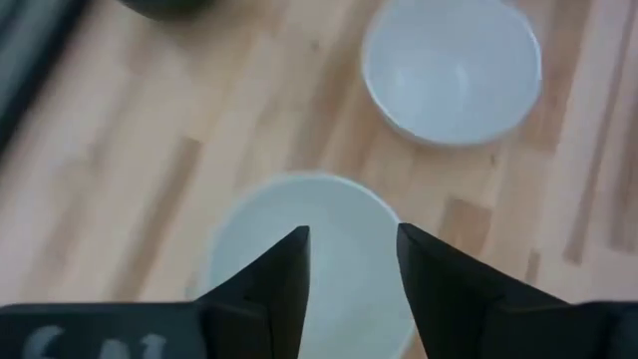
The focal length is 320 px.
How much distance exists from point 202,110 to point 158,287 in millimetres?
199

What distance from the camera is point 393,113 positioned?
32.1 cm

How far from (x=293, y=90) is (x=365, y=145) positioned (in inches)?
4.06

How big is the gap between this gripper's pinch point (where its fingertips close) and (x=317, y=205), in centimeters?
14.8

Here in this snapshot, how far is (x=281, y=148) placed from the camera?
1.154 feet

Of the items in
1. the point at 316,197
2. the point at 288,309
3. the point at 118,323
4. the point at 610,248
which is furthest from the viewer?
the point at 610,248

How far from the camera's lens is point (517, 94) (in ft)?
0.990

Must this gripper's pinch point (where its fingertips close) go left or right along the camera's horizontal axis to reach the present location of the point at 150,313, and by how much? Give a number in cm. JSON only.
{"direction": "left", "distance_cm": 2.9}

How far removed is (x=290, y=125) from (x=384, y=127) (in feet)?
0.334

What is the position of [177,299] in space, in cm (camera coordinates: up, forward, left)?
(-12.0, 32.9, 14.8)

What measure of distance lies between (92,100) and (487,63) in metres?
0.450

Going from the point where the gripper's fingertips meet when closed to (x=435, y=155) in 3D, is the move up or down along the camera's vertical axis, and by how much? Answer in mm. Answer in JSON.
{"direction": "up", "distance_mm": 48}

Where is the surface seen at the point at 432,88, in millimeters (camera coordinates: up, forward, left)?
(101, 342, -117)

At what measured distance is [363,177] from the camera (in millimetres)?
338

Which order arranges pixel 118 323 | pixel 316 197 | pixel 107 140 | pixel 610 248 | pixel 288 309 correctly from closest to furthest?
pixel 118 323, pixel 288 309, pixel 316 197, pixel 610 248, pixel 107 140

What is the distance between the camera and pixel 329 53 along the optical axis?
1.214ft

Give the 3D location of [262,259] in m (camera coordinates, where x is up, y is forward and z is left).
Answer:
(-0.018, 0.076, 0.014)

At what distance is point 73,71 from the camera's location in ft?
1.293

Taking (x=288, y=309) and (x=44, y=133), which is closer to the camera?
(x=288, y=309)

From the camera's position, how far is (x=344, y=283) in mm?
295

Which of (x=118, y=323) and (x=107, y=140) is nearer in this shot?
(x=118, y=323)

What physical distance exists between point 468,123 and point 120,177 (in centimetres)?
37.9

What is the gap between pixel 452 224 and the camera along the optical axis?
320mm

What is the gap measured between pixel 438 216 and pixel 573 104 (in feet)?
0.613

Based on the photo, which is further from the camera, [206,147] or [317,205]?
[206,147]

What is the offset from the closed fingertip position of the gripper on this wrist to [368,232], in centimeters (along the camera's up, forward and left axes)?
(-2.1, 15.3, -2.8)

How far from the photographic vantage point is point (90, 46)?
0.399 meters
